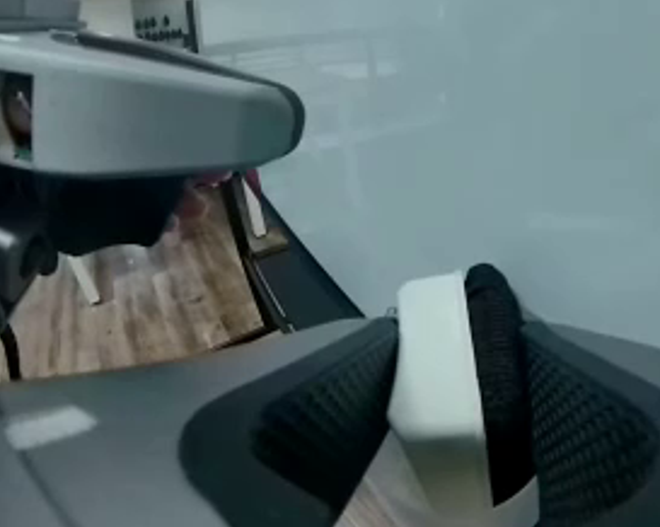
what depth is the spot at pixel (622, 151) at 2.6 inches
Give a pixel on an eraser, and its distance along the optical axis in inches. (436, 385), 4.3 inches
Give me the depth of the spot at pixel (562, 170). 3.3 inches
